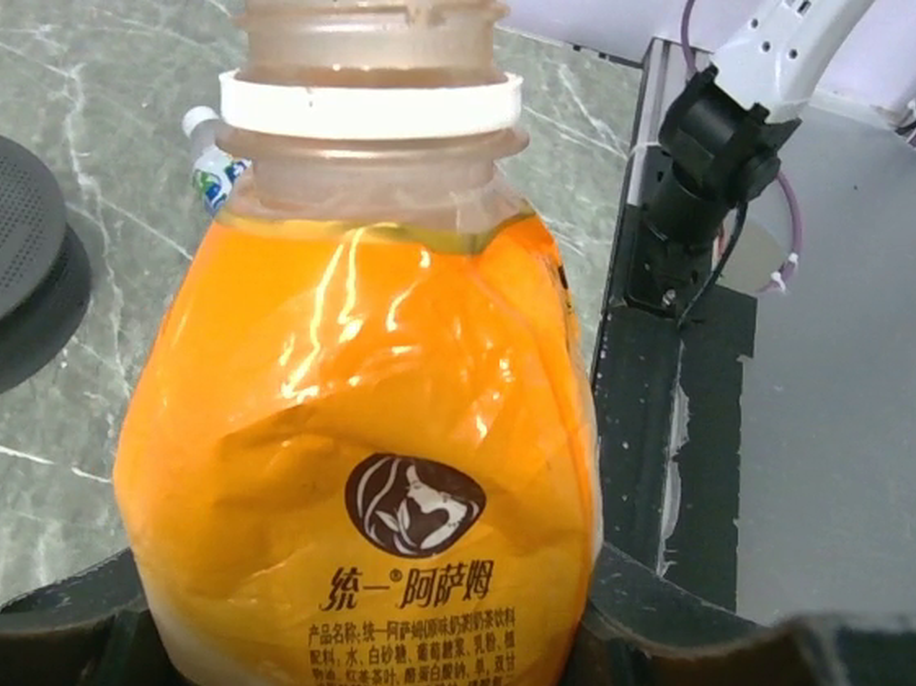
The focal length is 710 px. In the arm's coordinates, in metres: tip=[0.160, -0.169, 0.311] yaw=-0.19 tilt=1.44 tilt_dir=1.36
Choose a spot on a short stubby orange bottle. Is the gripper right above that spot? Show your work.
Short stubby orange bottle: pixel (358, 490)
Going straight down, the gripper lands at: (397, 479)
Offset right in the picture ≈ -0.008 m
Offset up in the picture ≈ -0.037 m
Picture right, in the arm's axes = (cos(yaw), sin(yaw)) = (cos(-0.19), sin(-0.19)) = (0.982, -0.189)
Picture up, in the arm's axes = (-sin(yaw), cos(yaw)) = (0.189, 0.982)
Move = offset right × picture right + offset up × picture up = -0.008 × (0.982, -0.189) + (-0.037) × (0.189, 0.982) = (-0.015, -0.035) m
Goal = tip + move = (0.160, -0.169) + (-0.015, -0.035) = (0.145, -0.204) m
Distance to move = √((-0.015)² + (-0.035)²) = 0.038 m
Lined up (within 0.02 m)? 0.038 ≥ 0.02, so no
